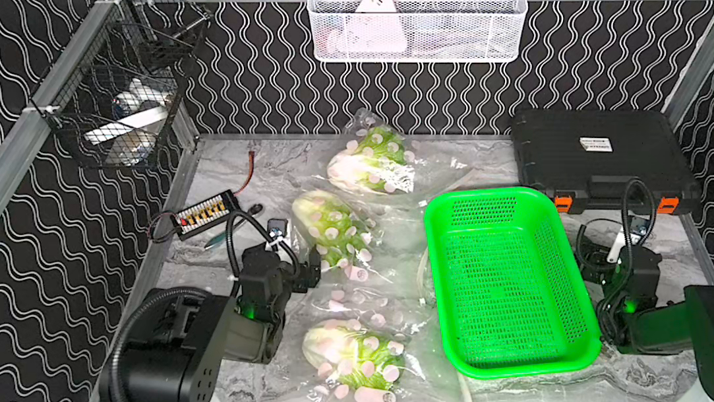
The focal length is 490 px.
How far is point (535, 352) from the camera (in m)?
0.885
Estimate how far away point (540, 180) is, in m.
1.042
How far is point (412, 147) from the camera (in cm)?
110.2
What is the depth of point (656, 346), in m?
0.663
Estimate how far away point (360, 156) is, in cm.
108.3
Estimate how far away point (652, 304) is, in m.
0.760
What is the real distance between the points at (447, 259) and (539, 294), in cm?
19.3
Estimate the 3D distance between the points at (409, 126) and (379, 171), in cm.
22.6
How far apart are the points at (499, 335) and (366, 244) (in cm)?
29.8
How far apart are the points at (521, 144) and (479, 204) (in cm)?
21.6
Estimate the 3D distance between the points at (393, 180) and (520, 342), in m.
0.419
